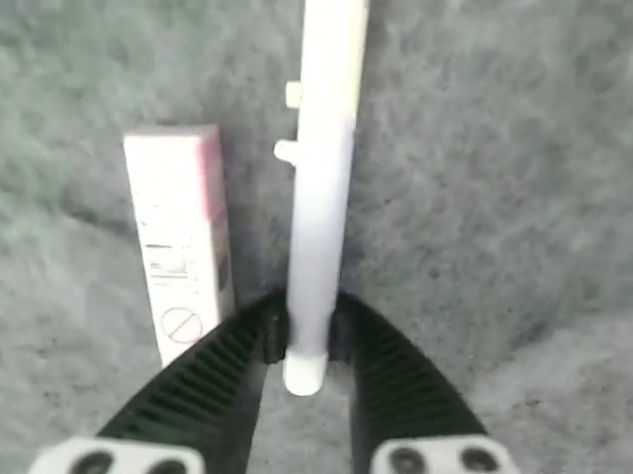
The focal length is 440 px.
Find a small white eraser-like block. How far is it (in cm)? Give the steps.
Position in the image: (174, 162)
Edge pixels: (141, 249), (227, 236)
Size in the image = √((227 − 141)² + (249 − 236)²) = 87 px
Actual size ≈ 1.9 cm
Depth = focal length × actual size ÷ size in the image = 440 × 1.9 ÷ 87 = 9.6 cm
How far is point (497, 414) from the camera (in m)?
0.13
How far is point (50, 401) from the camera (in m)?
0.13
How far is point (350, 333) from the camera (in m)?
0.11
